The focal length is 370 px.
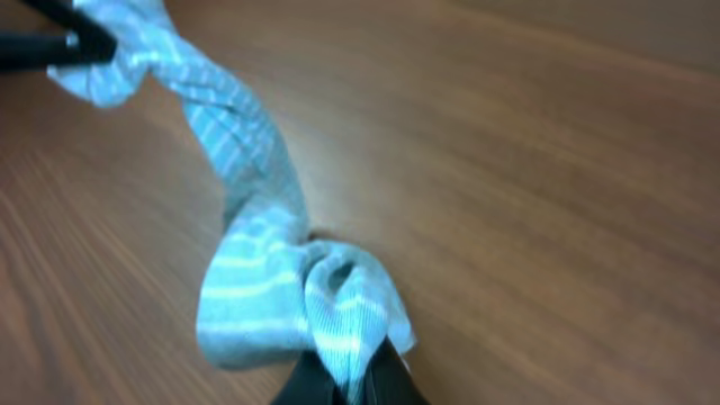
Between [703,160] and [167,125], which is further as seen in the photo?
[167,125]

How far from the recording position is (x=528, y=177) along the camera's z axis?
1.208 feet

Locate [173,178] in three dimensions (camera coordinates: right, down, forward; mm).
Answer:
(-223, -28, 443)

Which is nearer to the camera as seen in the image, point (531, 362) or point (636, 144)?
point (531, 362)

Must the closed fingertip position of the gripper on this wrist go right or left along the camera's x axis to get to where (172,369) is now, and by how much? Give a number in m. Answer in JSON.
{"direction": "left", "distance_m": 0.168}

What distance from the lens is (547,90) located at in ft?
1.37

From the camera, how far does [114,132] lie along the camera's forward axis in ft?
1.65

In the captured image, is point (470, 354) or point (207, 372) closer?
point (470, 354)

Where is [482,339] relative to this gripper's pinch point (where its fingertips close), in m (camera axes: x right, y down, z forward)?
(0.104, 0.080, 0.207)

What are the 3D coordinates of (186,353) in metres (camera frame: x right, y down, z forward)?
(-0.158, 0.142, 0.336)

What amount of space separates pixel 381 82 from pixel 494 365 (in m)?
0.34

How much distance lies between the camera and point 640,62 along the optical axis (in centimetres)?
41.8

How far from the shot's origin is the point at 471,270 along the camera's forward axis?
1.086ft

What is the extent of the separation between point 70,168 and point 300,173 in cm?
32.7

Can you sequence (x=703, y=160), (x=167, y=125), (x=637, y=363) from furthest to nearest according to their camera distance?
(x=167, y=125) → (x=703, y=160) → (x=637, y=363)

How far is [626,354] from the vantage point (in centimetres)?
28.0

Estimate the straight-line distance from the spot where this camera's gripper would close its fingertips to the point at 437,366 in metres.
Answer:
0.24

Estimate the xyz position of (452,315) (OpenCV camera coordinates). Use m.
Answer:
(0.083, 0.099, 0.315)

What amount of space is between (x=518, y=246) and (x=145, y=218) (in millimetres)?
402

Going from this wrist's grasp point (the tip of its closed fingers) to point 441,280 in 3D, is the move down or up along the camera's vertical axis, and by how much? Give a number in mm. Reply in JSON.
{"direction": "down", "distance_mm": 37}

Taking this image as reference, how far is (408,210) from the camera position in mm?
371

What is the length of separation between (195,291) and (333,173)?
188 millimetres

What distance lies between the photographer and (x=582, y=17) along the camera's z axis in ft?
1.53

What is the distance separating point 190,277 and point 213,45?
0.38 meters

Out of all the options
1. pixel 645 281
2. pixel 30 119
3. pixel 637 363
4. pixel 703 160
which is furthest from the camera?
pixel 30 119

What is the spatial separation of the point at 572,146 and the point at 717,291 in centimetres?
16.9

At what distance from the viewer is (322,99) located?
467 millimetres
